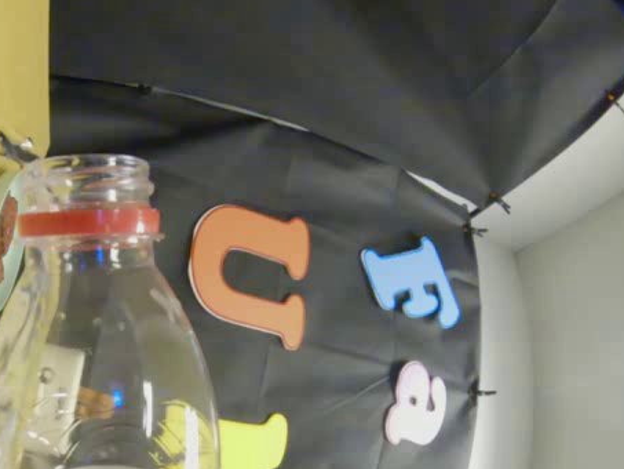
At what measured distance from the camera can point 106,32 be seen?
88.2 cm

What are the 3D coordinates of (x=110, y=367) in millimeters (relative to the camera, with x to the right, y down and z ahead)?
(-38, 29, 76)

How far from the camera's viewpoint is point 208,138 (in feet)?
3.667

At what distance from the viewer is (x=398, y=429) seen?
1.146 metres

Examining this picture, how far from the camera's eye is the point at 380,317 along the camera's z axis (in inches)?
49.28

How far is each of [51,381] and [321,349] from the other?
3.379 ft

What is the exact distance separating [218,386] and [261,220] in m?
0.473

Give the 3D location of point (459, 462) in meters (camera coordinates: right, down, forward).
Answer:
(0.585, 0.781, 1.313)

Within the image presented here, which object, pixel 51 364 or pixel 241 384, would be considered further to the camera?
pixel 241 384

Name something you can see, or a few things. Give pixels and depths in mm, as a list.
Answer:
- black cloth wall (313, 42): 1060 mm
- bottle (99, 428): 71 mm

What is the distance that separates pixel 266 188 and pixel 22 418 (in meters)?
1.116

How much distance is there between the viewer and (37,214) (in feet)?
0.267

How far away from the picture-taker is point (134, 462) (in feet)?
0.235

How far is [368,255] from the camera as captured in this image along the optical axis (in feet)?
4.340

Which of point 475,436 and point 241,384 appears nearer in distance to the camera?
point 241,384

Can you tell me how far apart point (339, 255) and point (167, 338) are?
1.156 meters

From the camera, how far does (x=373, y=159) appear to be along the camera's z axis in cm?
150.8

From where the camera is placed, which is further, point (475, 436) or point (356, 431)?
point (475, 436)
